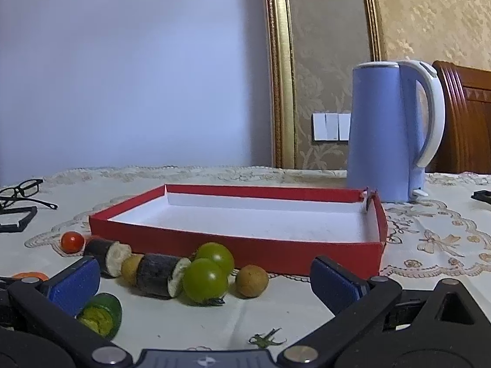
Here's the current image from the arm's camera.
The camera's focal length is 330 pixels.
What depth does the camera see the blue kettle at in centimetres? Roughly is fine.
Around 46cm
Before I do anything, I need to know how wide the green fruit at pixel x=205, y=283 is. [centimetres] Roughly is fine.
Around 3cm
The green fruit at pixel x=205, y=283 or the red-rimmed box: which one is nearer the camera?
The green fruit
